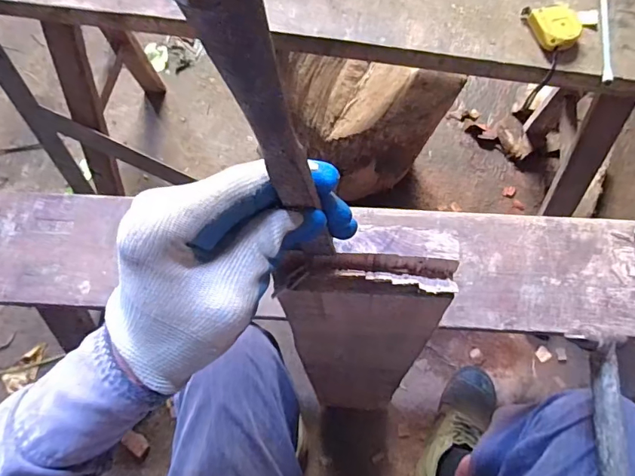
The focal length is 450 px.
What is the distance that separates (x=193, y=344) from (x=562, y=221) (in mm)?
466

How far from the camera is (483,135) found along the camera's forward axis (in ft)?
3.64

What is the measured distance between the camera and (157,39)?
46.59 inches

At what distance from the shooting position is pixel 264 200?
0.696 feet

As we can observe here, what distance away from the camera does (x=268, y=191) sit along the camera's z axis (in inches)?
8.21

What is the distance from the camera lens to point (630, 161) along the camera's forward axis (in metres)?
1.10

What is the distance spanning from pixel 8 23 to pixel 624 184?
1532 millimetres

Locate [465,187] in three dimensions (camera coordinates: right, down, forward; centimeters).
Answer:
(34.8, -11.8, 106.7)

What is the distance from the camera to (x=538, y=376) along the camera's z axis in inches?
35.82

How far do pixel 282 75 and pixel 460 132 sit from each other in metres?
0.56

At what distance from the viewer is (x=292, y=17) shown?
0.61 metres

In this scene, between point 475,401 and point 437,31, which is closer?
point 437,31

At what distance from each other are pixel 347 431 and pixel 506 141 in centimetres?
75.0

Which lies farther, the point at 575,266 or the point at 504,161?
the point at 504,161

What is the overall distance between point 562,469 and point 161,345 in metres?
0.40

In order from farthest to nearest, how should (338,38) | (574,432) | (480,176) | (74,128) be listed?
(480,176), (74,128), (338,38), (574,432)

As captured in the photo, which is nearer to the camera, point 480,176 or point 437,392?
point 437,392

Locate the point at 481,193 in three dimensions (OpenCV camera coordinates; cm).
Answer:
(38.2, -10.4, 105.9)

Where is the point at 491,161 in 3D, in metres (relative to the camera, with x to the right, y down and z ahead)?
(0.417, -0.183, 1.090)

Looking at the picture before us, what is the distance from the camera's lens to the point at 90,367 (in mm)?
230

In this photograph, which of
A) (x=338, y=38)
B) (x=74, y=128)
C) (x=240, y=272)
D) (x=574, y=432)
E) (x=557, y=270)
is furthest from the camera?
(x=74, y=128)

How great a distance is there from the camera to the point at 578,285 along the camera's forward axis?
494 millimetres

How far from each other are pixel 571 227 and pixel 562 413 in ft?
0.67
